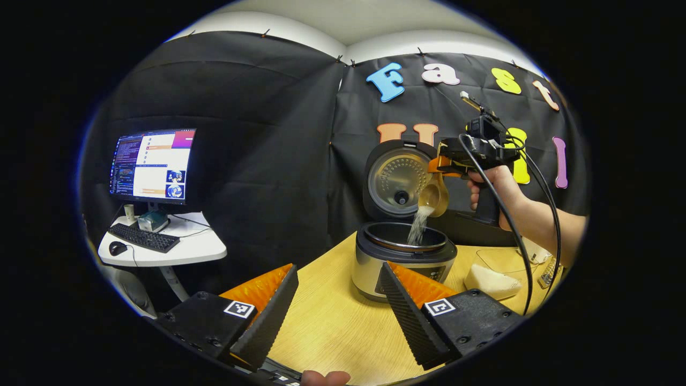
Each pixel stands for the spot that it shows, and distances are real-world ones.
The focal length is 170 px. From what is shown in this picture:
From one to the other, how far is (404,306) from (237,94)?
3.098ft

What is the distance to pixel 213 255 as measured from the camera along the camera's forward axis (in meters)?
0.315

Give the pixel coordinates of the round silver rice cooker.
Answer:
(402, 257)

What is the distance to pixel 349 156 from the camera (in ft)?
2.918

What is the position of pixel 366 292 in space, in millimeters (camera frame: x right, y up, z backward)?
(49, -219, -280)

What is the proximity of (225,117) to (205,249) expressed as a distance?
63.3 centimetres

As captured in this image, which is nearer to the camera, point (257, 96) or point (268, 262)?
point (257, 96)

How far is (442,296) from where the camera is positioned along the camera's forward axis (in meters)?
0.074

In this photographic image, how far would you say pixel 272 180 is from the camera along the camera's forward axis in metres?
0.775

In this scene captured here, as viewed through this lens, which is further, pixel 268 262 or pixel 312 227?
pixel 312 227

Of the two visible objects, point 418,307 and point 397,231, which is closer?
point 418,307

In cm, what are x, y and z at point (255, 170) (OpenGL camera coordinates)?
(-40.7, 13.1, -71.9)

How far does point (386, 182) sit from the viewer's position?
0.444 metres

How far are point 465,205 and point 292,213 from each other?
83.7cm

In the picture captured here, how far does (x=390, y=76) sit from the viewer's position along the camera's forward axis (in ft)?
2.544

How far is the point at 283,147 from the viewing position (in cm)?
79.2

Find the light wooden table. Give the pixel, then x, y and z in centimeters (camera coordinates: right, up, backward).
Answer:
[332, 321], at (-1.7, -26.1, -22.6)

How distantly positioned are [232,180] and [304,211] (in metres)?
0.416

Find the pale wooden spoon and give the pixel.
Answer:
(433,197)

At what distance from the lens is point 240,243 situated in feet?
2.265
